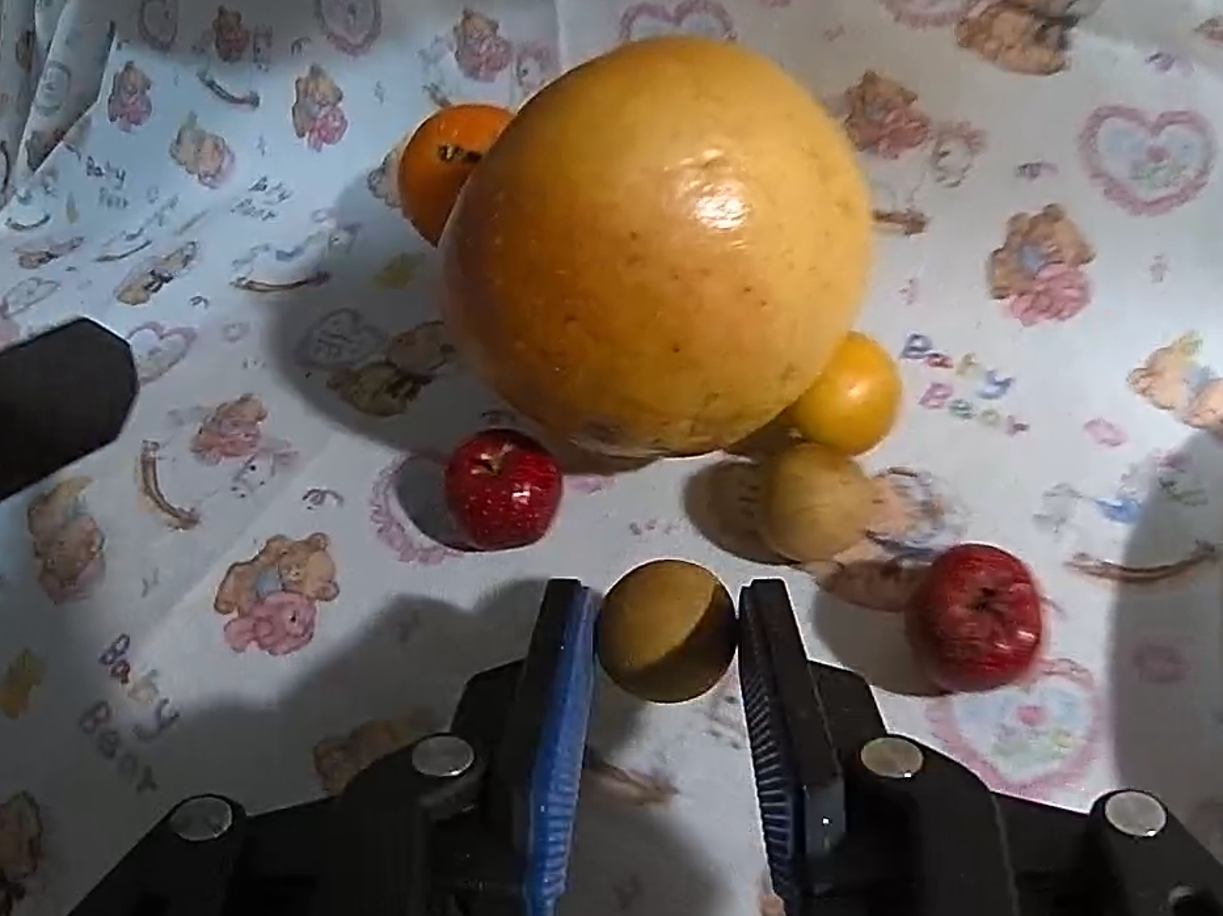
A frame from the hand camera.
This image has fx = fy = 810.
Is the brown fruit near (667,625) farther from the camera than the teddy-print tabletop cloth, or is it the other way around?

The teddy-print tabletop cloth.

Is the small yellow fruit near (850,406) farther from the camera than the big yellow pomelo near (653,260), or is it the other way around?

The small yellow fruit.

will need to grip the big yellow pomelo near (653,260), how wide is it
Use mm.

72 mm.

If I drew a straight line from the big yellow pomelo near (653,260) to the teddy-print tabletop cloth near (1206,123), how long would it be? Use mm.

149 mm.

